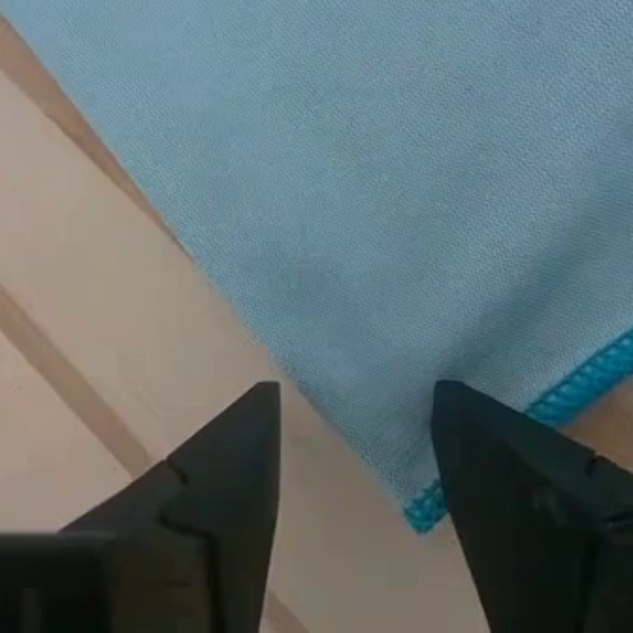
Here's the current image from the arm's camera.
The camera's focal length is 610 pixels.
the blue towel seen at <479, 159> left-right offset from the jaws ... 2.1 cm right
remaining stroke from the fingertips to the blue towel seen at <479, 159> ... 1.5 cm
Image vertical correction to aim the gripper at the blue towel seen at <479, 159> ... up
